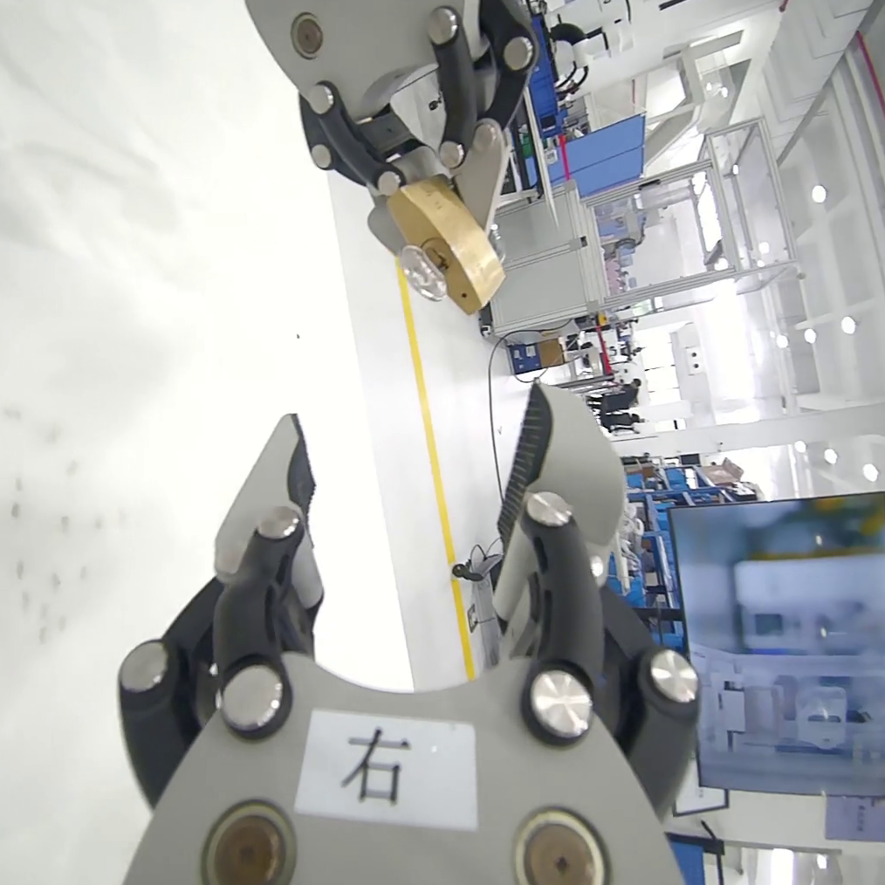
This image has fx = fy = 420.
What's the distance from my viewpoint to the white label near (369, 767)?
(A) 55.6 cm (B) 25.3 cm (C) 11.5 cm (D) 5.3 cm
D
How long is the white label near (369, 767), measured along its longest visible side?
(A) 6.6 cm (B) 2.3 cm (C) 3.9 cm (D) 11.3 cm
B
